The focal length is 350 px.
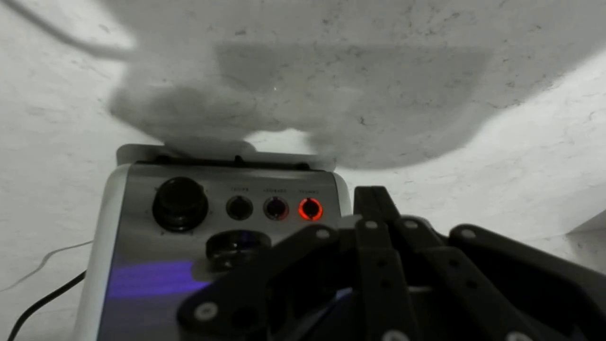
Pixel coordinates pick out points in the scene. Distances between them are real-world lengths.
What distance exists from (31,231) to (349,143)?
0.32 meters

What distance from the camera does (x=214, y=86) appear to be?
192mm

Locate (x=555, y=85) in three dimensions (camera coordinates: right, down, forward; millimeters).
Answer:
(153, -52, 213)

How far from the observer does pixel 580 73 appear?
0.671 feet

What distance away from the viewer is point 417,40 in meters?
0.17

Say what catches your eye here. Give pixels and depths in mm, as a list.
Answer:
- toaster (156, 246): 188 mm

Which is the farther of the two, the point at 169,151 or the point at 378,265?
the point at 169,151

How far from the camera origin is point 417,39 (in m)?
0.17

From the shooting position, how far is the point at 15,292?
1.670 feet

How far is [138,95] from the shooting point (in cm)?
19.3

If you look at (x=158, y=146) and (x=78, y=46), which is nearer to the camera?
(x=78, y=46)

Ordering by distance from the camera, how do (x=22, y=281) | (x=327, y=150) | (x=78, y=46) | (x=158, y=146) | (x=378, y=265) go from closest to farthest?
(x=378, y=265)
(x=78, y=46)
(x=158, y=146)
(x=327, y=150)
(x=22, y=281)

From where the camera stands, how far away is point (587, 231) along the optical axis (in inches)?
19.38

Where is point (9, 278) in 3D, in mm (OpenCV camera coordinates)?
(-387, 140, 454)

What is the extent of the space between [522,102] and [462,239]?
154mm

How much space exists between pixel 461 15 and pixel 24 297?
67.9 cm

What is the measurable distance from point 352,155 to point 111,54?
0.17m

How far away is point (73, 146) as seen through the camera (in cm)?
22.8
